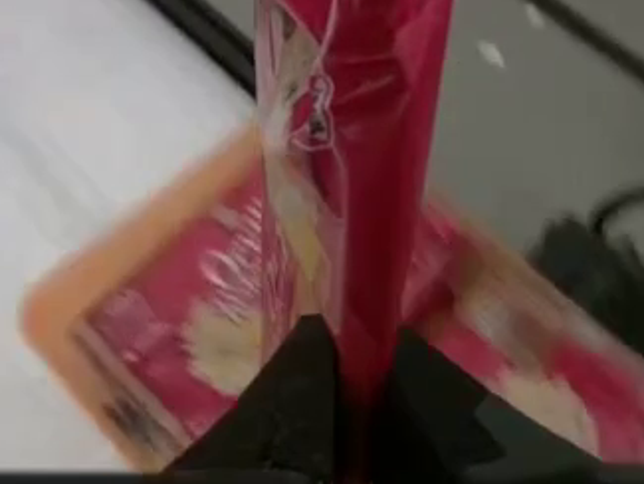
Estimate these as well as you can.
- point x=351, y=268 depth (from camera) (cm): 8
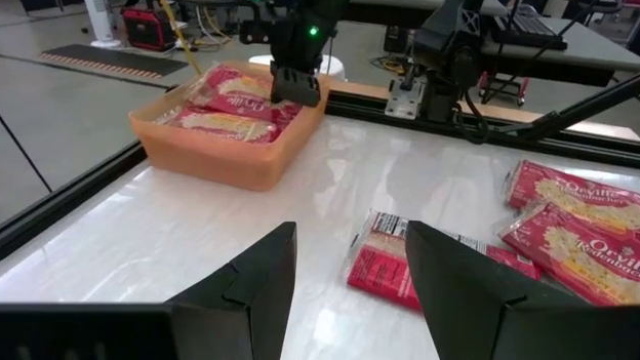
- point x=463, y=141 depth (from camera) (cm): 52
